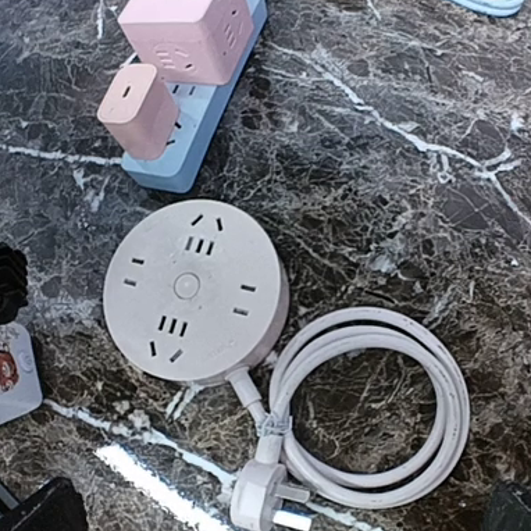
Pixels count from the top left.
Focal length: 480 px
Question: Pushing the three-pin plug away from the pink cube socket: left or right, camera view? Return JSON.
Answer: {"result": "right"}

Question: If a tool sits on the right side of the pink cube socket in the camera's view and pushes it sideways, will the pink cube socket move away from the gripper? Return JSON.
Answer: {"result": "yes"}

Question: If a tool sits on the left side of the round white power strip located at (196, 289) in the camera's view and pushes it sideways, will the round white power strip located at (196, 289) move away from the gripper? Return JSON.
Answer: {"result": "no"}

